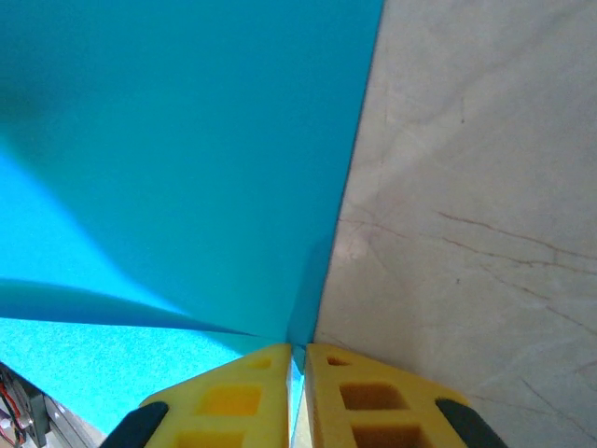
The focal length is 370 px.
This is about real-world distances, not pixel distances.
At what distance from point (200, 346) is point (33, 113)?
8.2cm

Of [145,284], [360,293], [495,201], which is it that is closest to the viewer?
[495,201]

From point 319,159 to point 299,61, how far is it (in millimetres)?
19

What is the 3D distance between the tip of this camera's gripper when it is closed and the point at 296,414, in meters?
0.021

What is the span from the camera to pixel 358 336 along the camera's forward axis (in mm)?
81

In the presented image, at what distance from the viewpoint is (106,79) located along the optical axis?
0.090 m

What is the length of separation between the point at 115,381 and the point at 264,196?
9.4 cm

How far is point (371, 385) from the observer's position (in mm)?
70

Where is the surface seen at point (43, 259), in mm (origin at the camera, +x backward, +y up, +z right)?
(-119, -11, -82)

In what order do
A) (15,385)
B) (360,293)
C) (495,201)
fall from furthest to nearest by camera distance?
(15,385) → (360,293) → (495,201)

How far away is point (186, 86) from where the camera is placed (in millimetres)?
82

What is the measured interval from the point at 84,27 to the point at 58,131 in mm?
30

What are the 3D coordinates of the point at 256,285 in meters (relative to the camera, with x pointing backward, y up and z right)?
(-0.091, -0.015, -0.009)

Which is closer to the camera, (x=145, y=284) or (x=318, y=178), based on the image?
(x=318, y=178)

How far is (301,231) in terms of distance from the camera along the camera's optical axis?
0.081 meters

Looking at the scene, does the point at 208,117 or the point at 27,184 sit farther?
the point at 27,184

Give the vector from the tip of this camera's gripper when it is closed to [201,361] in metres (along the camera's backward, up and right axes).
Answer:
(-0.015, -0.005, -0.029)

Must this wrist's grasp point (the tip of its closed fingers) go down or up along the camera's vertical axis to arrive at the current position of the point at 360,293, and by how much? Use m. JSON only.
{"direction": "up", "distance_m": 0.021}

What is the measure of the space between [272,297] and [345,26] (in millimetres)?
61

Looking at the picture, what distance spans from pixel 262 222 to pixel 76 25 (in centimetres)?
6.6

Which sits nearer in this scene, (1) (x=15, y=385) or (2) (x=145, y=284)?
(2) (x=145, y=284)

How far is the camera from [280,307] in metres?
0.090

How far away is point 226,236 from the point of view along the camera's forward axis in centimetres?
9.1

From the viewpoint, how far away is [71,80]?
0.095 meters

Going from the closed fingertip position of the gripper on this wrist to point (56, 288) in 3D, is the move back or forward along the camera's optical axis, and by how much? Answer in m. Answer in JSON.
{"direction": "forward", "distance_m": 0.027}

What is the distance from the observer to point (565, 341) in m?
0.057

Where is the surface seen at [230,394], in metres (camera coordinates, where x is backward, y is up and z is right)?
(-0.071, -0.033, -0.012)
